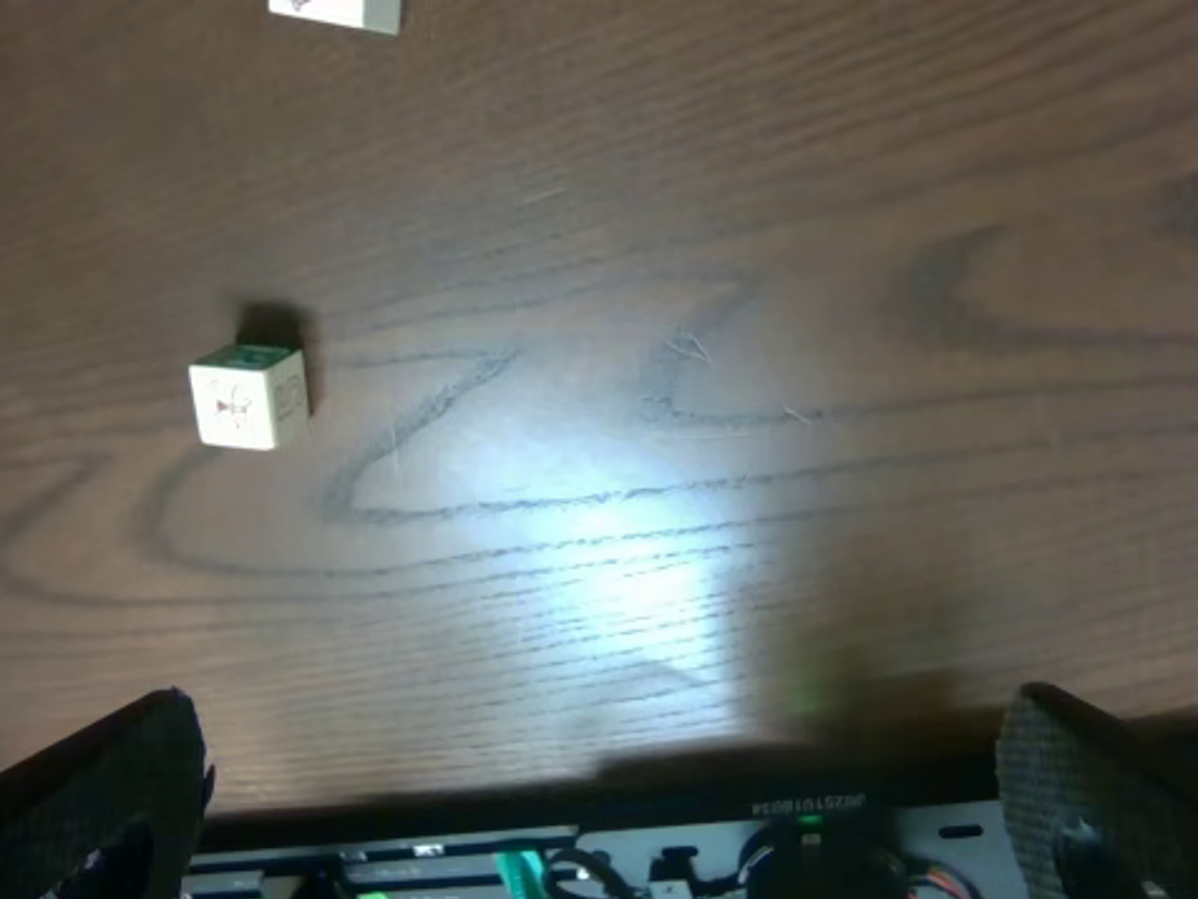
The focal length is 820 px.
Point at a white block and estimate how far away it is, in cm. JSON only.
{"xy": [247, 378], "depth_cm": 28.6}
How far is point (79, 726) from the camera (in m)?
0.419
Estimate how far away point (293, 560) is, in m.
0.352
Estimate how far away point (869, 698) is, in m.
0.327
